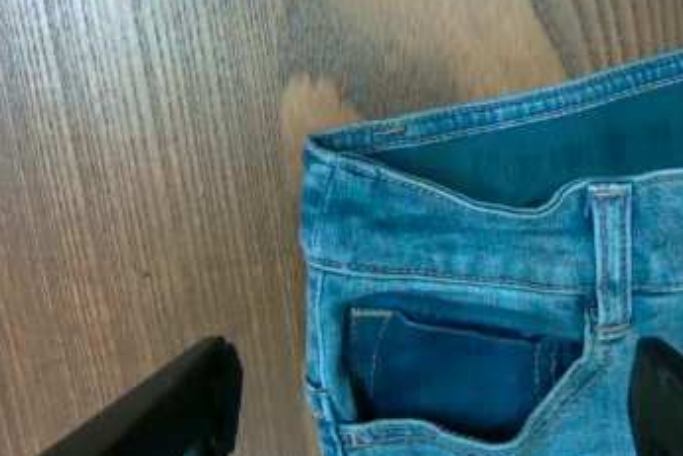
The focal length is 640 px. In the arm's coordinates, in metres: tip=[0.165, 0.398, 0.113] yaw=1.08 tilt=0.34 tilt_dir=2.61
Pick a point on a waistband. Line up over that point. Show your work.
Waistband: at (447, 190)
Spot straight below the gripper: (430, 207)
Gap right in the image ~ 0.005 m
Gap up in the image ~ 0.005 m
Image right, in the arm's axes = (cos(yaw), sin(yaw)) = (cos(1.08), sin(1.08)) = (0.471, 0.882)
Image up, in the arm's axes = (-sin(yaw), cos(yaw)) = (-0.882, 0.471)
Move = gap right * image right + gap up * image up = 0.005 * (0.471, 0.882) + 0.005 * (-0.882, 0.471) = (-0.002, 0.007) m
Goal = tip + move = (0.165, 0.398) + (-0.002, 0.007) = (0.163, 0.405) m
Distance to move = sqrt((-0.002)**2 + 0.007**2) = 0.007 m
Already lined up (within 0.02 m)? 0.007 < 0.02, so yes
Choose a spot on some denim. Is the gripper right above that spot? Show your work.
Denim: at (648, 200)
Spot straight below the gripper: (430, 207)
Gap right in the image ~ 0.070 m
Gap up in the image ~ 0.002 m
Image right, in the arm's axes = (cos(yaw), sin(yaw)) = (cos(1.08), sin(1.08)) = (0.471, 0.882)
Image up, in the arm's axes = (-sin(yaw), cos(yaw)) = (-0.882, 0.471)
Move = gap right * image right + gap up * image up = 0.070 * (0.471, 0.882) + 0.002 * (-0.882, 0.471) = (0.031, 0.063) m
Goal = tip + move = (0.165, 0.398) + (0.031, 0.063) = (0.196, 0.461) m
Distance to move = sqrt(0.031**2 + 0.063**2) = 0.070 m
Lined up (within 0.02 m)? 0.070 >= 0.02, so no
